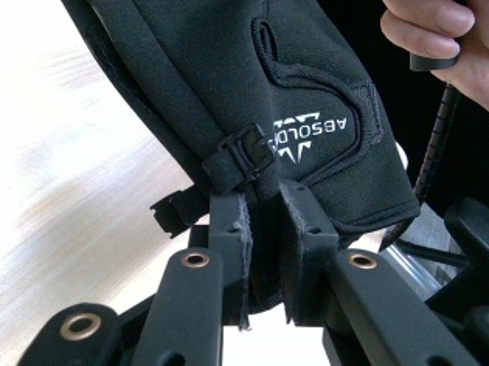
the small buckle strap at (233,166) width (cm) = 1.9
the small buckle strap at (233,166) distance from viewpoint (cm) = 9.6
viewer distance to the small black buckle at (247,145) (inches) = 3.8
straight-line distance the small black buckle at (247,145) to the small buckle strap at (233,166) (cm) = 0.7
